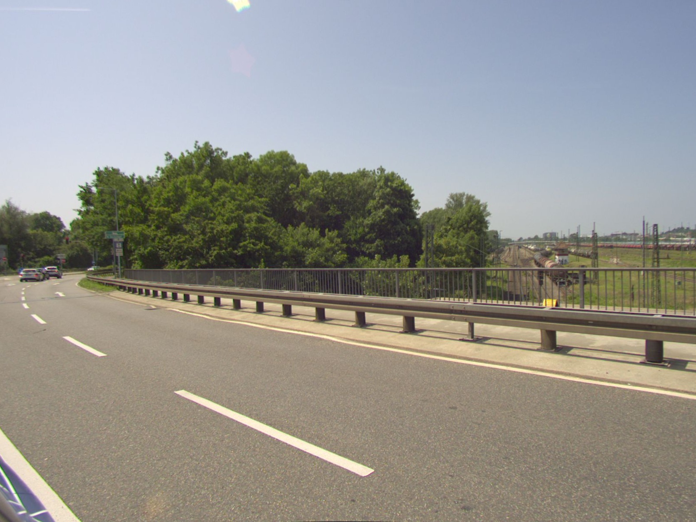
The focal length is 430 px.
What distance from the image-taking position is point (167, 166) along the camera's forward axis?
57.1 m

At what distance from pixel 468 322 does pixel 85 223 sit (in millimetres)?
47371

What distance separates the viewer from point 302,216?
208 feet

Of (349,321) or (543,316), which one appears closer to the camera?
(543,316)

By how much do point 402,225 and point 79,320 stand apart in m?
54.6

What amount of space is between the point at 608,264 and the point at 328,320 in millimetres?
5729

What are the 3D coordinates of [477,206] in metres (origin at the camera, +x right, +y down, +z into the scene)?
(22.87, -9.35, 76.85)

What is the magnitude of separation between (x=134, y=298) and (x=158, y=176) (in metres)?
43.1

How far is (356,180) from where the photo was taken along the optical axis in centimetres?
7084

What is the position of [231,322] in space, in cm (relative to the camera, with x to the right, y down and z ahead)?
(-281, 145, 1048)

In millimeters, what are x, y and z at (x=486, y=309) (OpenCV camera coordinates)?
(2243, 772, 7047)

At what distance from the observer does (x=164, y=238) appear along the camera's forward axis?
38092mm

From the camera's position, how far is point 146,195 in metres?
41.0

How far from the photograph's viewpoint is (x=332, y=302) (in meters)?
9.45

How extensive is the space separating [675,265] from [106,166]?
2405 inches

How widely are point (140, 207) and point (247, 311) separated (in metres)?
34.6

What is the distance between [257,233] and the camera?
38.9 m

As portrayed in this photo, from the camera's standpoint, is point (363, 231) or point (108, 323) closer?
point (108, 323)

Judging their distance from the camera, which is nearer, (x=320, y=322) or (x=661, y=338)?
(x=661, y=338)

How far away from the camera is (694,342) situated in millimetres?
6187

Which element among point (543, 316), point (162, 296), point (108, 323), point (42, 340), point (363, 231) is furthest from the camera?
point (363, 231)

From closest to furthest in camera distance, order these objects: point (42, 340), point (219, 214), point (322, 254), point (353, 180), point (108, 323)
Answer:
point (42, 340) < point (108, 323) < point (219, 214) < point (322, 254) < point (353, 180)

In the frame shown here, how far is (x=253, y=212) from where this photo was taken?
4464cm
